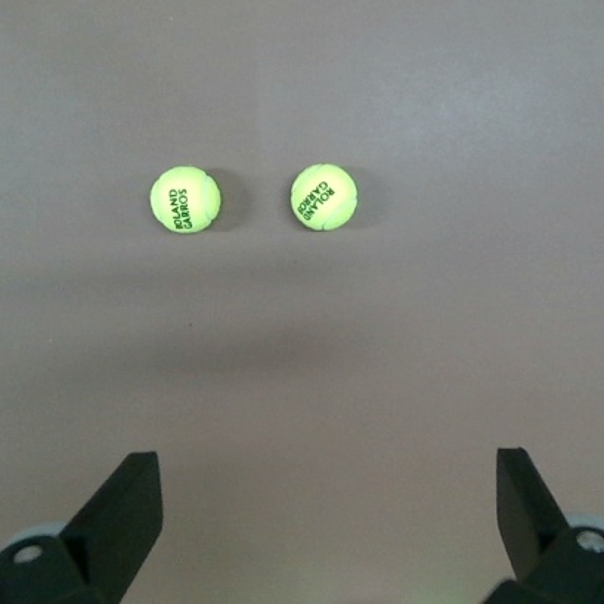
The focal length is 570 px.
- Along the approach axis only, how far from the fingertips to the tennis ball near (322, 189), in centimeters?
- Approx. 41.2 centimeters
- left/right distance from the fingertips to the tennis ball near (322, 189)
Report lengths in centimeters.
- 2.9 centimeters left
- quick one: wrist camera frame, up or down for the fingers to point at the tennis ball near (322, 189)
- Up
